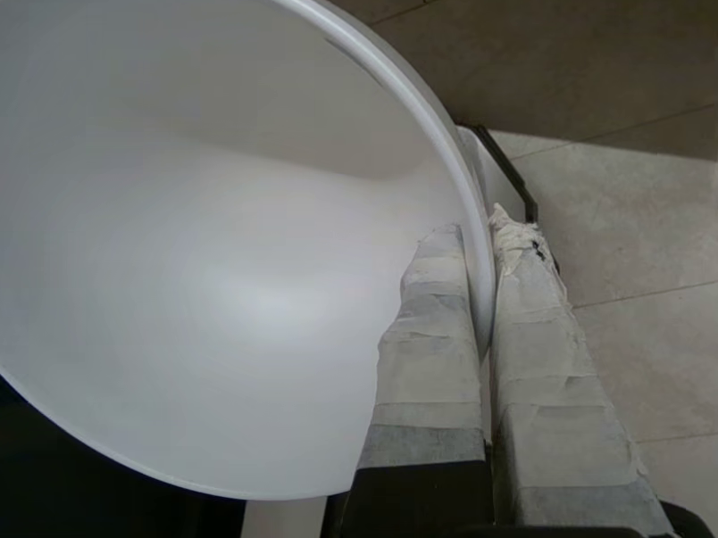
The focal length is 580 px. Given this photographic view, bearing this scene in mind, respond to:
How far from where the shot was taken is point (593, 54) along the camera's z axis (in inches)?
39.89

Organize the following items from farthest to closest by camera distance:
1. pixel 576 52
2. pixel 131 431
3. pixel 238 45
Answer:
pixel 576 52
pixel 131 431
pixel 238 45

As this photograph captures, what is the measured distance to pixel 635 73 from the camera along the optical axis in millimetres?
996

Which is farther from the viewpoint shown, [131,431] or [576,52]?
[576,52]

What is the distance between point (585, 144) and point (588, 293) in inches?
12.15

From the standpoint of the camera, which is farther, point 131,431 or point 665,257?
point 665,257

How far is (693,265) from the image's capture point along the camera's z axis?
106.1cm

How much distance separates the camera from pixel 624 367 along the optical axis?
1.173m

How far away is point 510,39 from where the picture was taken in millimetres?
1057

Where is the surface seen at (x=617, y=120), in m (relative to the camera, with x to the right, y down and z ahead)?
(0.487, -0.282, 1.030)

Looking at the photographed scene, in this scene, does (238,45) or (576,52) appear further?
(576,52)

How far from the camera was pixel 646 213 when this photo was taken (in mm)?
1063

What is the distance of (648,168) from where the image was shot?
3.403ft

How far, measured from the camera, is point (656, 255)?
1080 millimetres

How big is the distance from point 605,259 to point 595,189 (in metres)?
0.146

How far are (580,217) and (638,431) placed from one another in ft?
1.646

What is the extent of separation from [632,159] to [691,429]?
606 mm

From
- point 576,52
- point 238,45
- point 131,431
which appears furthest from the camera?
point 576,52

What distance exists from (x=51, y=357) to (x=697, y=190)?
44.86 inches

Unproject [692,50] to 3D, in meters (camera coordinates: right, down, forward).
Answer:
(0.594, -0.392, 0.954)

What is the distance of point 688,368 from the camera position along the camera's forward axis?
3.689 ft

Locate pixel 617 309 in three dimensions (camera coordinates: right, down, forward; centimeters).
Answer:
(53.8, 8.4, 114.0)

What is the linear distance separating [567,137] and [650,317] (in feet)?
1.343
